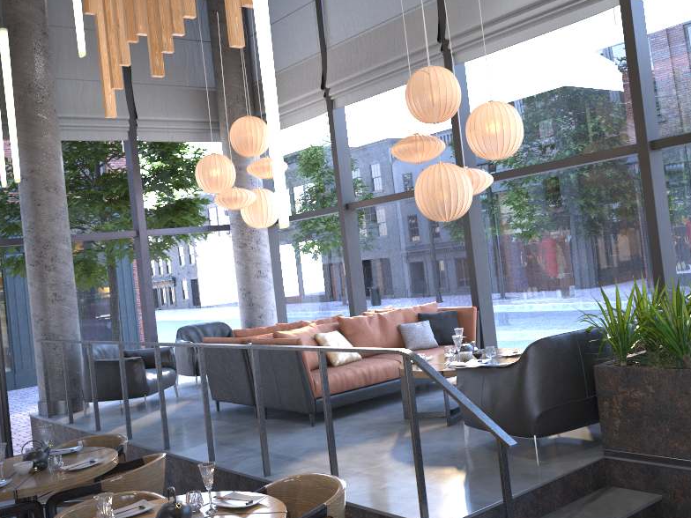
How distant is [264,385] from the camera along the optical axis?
700cm

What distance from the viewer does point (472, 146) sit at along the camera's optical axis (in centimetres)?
624

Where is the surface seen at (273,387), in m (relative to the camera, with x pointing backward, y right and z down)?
(-6.89, -0.62, 1.11)

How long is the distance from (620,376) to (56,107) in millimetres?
7245

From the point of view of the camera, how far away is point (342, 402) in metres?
6.72

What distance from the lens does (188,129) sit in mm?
10651

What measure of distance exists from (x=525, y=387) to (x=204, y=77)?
763 centimetres

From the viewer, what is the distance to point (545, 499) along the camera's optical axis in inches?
170

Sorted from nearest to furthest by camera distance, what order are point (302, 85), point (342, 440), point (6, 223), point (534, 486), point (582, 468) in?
point (534, 486) → point (582, 468) → point (342, 440) → point (302, 85) → point (6, 223)

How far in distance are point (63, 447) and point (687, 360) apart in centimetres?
450

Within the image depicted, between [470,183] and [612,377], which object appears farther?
[470,183]

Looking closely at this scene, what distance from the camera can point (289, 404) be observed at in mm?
6737

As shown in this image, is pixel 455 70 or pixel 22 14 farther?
pixel 22 14

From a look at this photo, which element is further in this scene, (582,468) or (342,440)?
(342,440)

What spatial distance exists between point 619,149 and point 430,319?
252 centimetres

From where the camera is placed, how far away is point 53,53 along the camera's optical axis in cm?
966

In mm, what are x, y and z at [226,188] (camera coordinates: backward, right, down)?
(-9219, -1384, -833)

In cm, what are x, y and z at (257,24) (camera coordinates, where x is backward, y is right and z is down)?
(-275, -31, -83)

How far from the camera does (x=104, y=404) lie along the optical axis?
365 inches

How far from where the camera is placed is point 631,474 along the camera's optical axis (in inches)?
178

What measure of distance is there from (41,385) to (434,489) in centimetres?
598

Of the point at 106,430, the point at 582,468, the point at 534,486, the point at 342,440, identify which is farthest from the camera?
the point at 106,430

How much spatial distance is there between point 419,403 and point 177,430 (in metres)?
2.17
